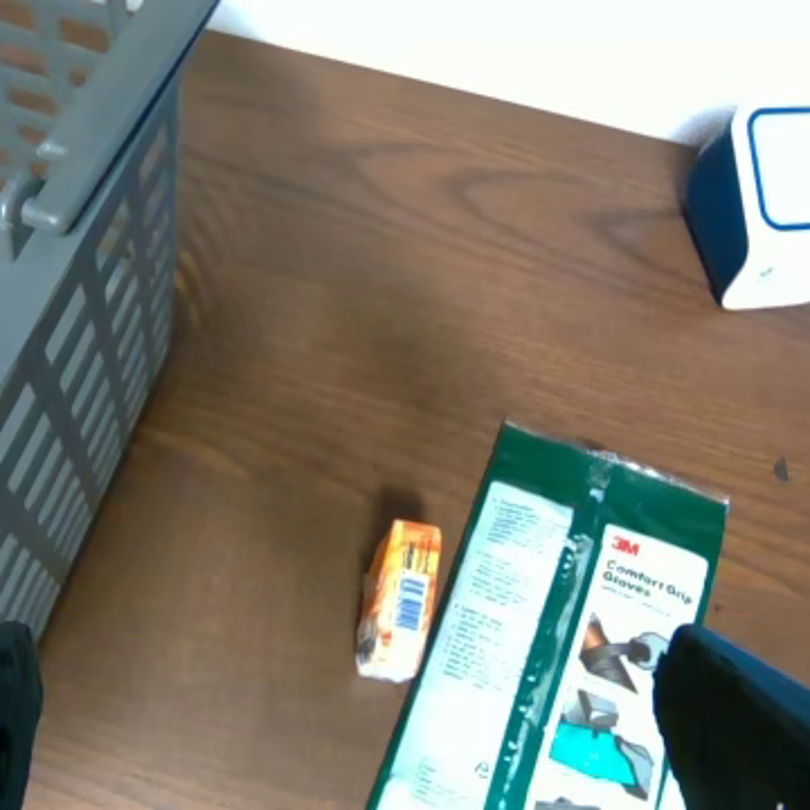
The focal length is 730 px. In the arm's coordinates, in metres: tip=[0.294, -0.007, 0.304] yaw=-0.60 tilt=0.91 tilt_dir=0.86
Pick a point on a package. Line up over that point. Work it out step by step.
Package: pixel (399, 599)
Where the gripper would land: (252, 727)
Error right in the image ~ 0.067 m
Error up in the image ~ 0.058 m
Image right, in the arm's axes = (cos(yaw), sin(yaw)) = (cos(-0.60), sin(-0.60)) = (0.825, -0.565)
Image up, in the arm's axes = (-sin(yaw), cos(yaw)) = (0.565, 0.825)
Move = error right * image right + error up * image up = 0.067 * (0.825, -0.565) + 0.058 * (0.565, 0.825) = (0.088, 0.010) m
Goal = tip + move = (0.294, -0.007) + (0.088, 0.010) = (0.382, 0.003) m
Length of the move = sqrt(0.088**2 + 0.010**2) = 0.089 m
Lined up to begin with (within 0.02 m)? 0.089 >= 0.02, so no
